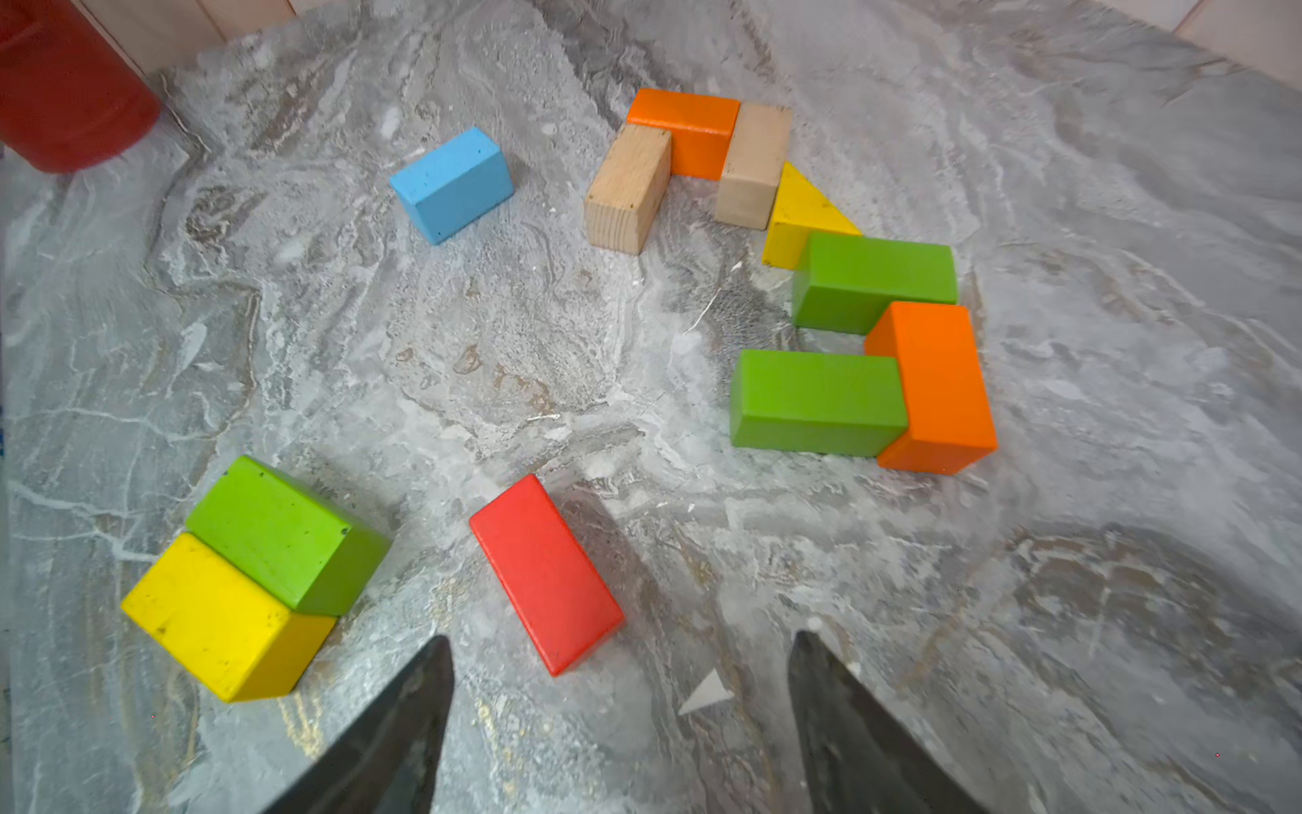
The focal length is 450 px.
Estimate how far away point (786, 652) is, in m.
0.164
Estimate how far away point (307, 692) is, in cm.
16.8
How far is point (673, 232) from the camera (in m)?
0.254
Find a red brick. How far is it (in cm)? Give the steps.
Pixel: (546, 575)
Edge pixels: (497, 497), (591, 651)
Span in the image = sqrt((591 - 497)^2 + (651 - 497)^2) = 180 px
Real span: about 5.8 cm
Depth = focal length * real span / span in the image = 450 * 5.8 / 180 = 14.5 cm
